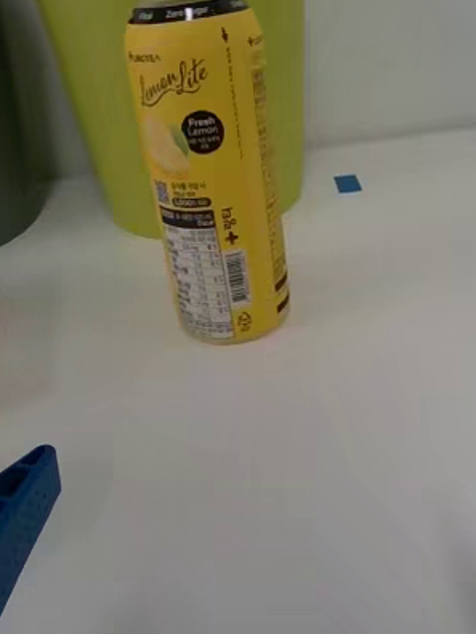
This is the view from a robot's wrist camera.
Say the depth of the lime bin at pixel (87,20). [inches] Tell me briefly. That's 15.0 inches.
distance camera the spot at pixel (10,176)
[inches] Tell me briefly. 19.0 inches from the camera.
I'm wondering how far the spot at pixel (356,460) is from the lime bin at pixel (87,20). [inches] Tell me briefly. The distance is about 12.0 inches.
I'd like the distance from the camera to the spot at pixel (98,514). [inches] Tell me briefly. Depth: 10.1 inches.
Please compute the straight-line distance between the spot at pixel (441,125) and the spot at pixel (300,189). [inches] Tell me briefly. Estimated: 7.6 inches.
